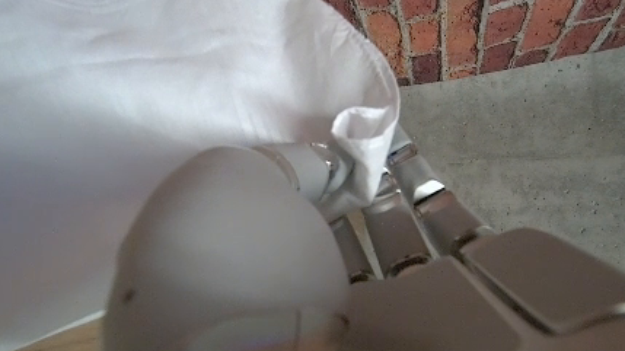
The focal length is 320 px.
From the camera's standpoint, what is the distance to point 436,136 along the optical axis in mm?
855

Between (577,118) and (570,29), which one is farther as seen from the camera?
(577,118)

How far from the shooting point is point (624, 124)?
0.711m

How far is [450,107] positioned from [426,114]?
6.1 cm

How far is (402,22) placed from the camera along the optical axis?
0.629m

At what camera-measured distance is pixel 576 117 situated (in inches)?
29.44

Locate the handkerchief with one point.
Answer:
(69, 120)

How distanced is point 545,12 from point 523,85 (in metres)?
0.244

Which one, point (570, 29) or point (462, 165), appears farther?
point (462, 165)

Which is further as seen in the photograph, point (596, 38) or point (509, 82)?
point (509, 82)

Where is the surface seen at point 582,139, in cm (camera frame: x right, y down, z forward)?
(59.4, -7.1, 73.3)

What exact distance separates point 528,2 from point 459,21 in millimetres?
104

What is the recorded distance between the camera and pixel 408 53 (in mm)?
704

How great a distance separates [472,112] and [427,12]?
0.329 metres

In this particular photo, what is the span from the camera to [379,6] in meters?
0.597

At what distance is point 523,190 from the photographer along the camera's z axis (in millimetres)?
751

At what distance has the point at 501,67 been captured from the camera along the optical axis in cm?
73.8

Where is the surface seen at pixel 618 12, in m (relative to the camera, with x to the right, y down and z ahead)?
(0.529, -0.257, 0.591)
